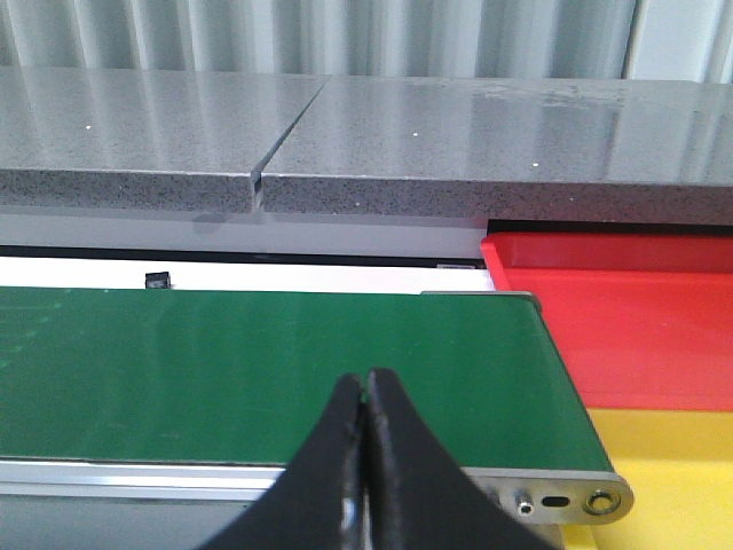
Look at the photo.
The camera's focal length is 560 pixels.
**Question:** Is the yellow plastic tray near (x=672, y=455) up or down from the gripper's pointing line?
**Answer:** Down

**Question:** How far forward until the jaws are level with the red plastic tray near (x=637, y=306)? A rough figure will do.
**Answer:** Roughly 35 cm

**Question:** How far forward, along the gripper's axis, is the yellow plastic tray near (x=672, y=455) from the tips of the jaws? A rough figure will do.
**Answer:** Roughly 18 cm

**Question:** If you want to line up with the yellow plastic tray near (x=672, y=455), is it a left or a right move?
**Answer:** Right

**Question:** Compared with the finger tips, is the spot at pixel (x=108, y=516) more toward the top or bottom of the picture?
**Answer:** Bottom

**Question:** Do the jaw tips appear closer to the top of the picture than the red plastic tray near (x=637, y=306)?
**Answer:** No

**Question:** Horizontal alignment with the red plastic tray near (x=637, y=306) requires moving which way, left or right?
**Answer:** Right

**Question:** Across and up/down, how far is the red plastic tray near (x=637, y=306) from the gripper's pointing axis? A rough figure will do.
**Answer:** Right: 23 cm, then down: 14 cm

